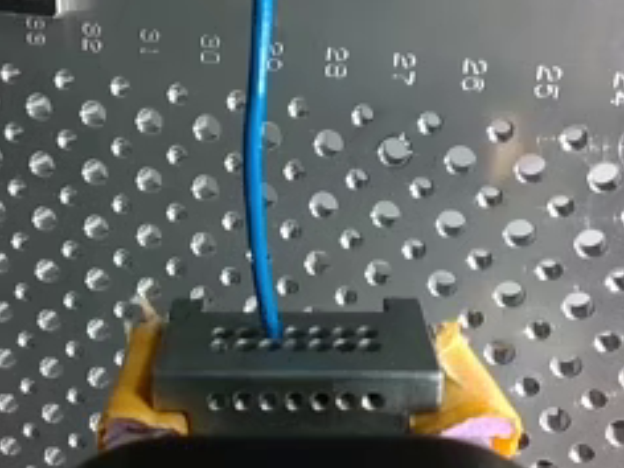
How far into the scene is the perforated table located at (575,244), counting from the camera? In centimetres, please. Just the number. 23.7
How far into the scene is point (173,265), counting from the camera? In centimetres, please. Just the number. 27.4
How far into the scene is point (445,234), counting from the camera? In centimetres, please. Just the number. 24.6
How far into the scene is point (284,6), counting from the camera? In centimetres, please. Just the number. 23.5
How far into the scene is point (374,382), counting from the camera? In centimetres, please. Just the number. 11.8
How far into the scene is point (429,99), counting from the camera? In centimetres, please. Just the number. 23.4
